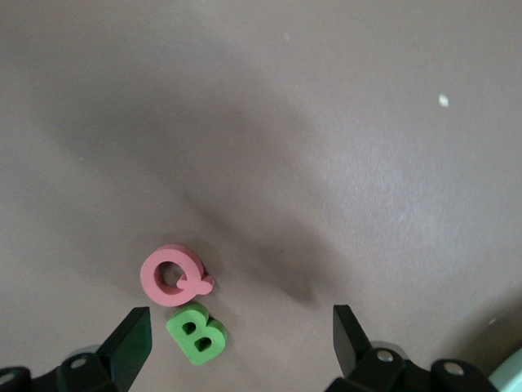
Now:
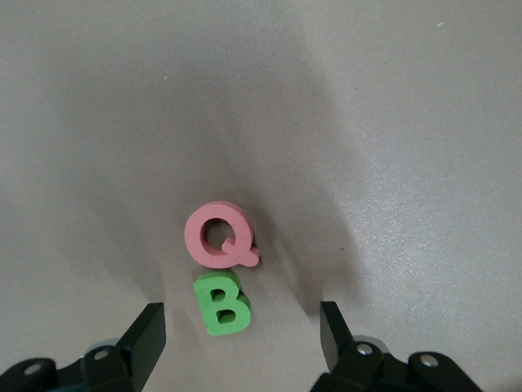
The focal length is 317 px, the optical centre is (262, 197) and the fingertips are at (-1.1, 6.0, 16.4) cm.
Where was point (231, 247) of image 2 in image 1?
[184, 282]
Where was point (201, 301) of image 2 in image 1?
[177, 338]
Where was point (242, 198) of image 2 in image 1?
[183, 237]
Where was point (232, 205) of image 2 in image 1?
[174, 246]
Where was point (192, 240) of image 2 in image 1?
[151, 288]
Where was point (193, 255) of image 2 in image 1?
[156, 300]
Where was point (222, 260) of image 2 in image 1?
[181, 297]
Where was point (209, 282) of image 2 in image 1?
[178, 319]
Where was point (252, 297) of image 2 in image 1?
[222, 319]
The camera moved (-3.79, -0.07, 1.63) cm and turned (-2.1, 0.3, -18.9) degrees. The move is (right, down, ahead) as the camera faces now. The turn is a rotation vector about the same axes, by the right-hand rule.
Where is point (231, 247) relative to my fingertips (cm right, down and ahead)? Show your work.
In image 1: (184, 282)
Lens distortion: small
Corrected for the turn = (184, 282) rotated by (2.1, -0.3, 18.9) degrees = (162, 240)
Disparity in x = 162 - 231 = -69 px
Pixels from centre = 162 - 262 = -100 px
Depth = (focal length * move right - pixels from centre * move ahead) / disparity = (317 * (-3.79) - (-100) * 1.63) / (-69) = (-1201.43 - (-163)) / (-69) = -1038.43 / (-69) = 15.0 cm
Right of the camera = (x - centre x) * depth / focal length = (231 - 262) * 15.0 / 317 = -1.5 cm
Down from the camera = (y - centre y) * depth / focal length = (247 - 197) * 15.0 / 317 = 2.4 cm
From the fingertips = (right, down, depth) - fingertips = (-1.5, 2.4, 15.0) - (-1.1, 6.0, 16.4) = (-0.4, -3.6, -1.4) cm
Between the fingers? no
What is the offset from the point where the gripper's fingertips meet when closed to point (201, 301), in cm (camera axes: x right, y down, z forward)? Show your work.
In image 1: (177, 338)
Lens distortion: small
Corrected for the turn = (177, 338) rotated by (2.1, -0.3, 18.9) degrees = (138, 290)
Disparity in x = 138 - 201 = -63 px
Pixels from centre = 138 - 262 = -124 px
Depth = (focal length * move right - pixels from centre * move ahead) / disparity = (317 * (-3.79) - (-124) * 1.63) / (-63) = (-1201.43 - (-202.12)) / (-63) = -999.31 / (-63) = 15.9 cm
Right of the camera = (x - centre x) * depth / focal length = (201 - 262) * 15.9 / 317 = -3.1 cm
Down from the camera = (y - centre y) * depth / focal length = (301 - 197) * 15.9 / 317 = 5.2 cm
From the fingertips = (right, down, depth) - fingertips = (-3.1, 5.2, 15.9) - (-1.1, 6.0, 16.4) = (-2.0, -0.8, -0.5) cm
Between the fingers? maybe
